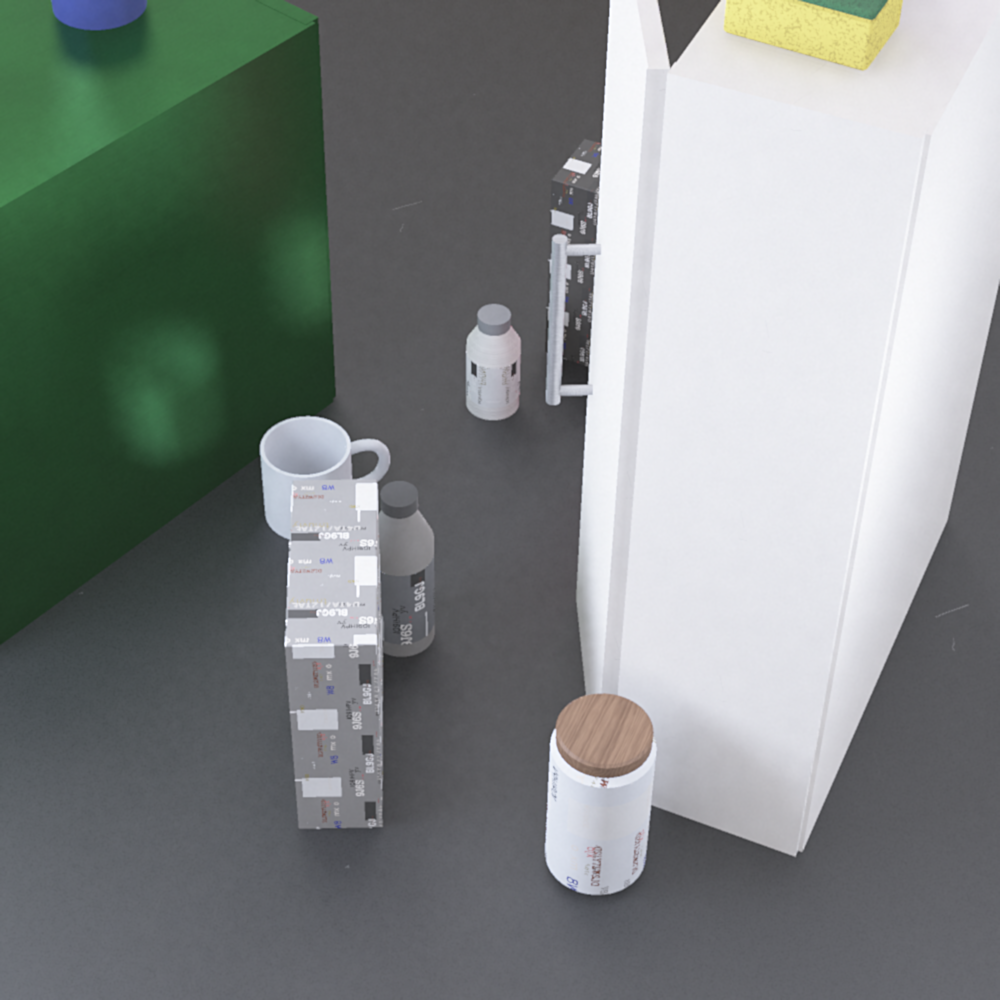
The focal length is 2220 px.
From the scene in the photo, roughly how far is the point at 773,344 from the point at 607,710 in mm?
344

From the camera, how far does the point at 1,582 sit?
71.14 inches

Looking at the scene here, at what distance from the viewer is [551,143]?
7.812 ft

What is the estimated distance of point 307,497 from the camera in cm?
167.6

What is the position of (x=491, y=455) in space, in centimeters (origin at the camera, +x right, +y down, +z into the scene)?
(-0.8, -4.1, 202.3)

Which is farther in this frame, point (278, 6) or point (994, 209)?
point (278, 6)

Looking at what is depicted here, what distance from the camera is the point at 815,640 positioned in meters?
1.539

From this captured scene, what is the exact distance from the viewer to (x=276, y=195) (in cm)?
185.6

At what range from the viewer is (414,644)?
183.6 centimetres

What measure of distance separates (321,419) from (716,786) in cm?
50.0

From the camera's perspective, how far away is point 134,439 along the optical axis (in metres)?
1.858

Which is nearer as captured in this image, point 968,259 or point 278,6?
point 968,259

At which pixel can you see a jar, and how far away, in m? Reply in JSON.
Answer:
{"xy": [600, 793], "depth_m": 1.581}

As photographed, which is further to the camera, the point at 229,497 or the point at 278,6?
the point at 229,497

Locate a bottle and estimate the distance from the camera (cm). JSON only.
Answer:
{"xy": [405, 572], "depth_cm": 177.4}

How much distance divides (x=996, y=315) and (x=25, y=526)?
38.41 inches

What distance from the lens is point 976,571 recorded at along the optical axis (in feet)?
6.316

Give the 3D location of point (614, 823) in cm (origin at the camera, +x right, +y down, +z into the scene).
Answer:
(8.3, 23.5, 160.6)

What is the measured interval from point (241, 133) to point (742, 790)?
655 millimetres
